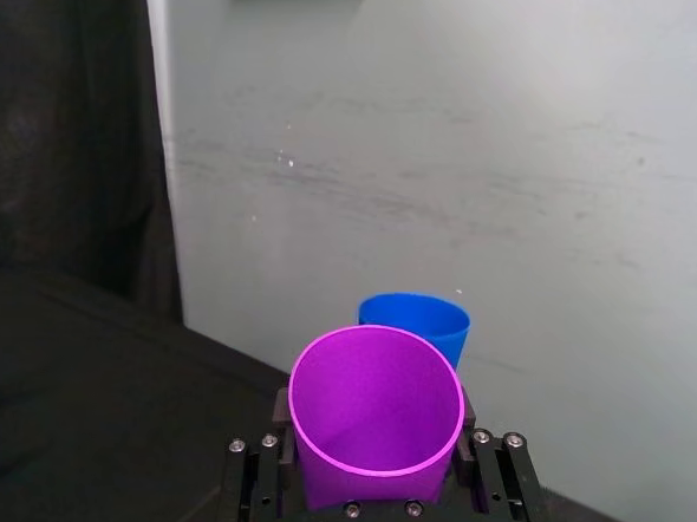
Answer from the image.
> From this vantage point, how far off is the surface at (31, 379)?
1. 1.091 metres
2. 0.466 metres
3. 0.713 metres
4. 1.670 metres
2
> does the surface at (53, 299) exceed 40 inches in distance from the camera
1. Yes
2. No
2
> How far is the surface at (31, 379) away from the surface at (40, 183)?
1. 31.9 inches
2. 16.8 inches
2
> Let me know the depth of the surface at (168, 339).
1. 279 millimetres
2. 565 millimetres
2
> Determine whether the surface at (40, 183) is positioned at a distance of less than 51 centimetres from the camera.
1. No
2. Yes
1
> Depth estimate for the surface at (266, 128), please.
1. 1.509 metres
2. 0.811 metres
2
